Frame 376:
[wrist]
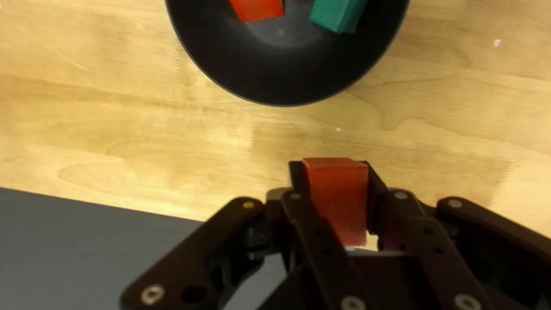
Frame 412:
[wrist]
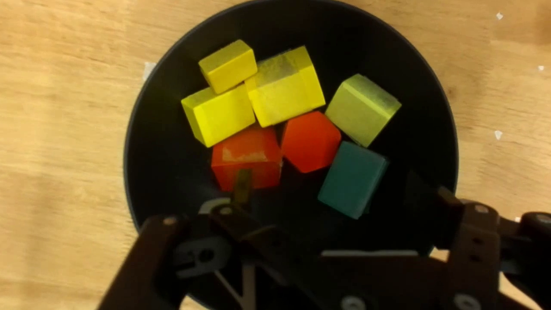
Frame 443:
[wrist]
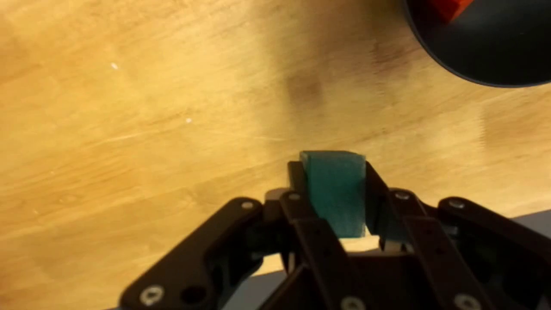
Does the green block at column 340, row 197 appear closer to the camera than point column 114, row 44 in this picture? yes
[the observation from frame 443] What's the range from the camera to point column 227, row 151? About 12.4 inches from the camera.
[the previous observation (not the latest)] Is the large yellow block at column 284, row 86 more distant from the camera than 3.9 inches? yes
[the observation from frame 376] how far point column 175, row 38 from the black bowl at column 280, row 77 Just about 4.3 inches.
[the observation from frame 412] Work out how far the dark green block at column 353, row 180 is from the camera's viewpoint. I'd estimate 7.6 inches.
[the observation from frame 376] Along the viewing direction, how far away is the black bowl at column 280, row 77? Its depth is about 11.0 inches.
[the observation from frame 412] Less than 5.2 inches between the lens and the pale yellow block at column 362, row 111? no
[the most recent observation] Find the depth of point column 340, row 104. Roughly 11.3 inches from the viewpoint.
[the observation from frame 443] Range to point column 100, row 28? The depth is 10.3 inches.
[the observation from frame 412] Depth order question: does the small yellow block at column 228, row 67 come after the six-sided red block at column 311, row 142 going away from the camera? no
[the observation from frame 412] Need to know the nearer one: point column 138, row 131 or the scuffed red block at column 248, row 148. Point column 138, row 131.
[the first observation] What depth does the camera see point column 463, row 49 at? Roughly 11.2 inches.
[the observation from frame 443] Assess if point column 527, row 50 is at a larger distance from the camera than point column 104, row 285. no
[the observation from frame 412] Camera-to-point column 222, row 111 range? Its depth is about 7.2 inches.
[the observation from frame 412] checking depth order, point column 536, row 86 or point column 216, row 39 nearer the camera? The nearer one is point column 216, row 39.
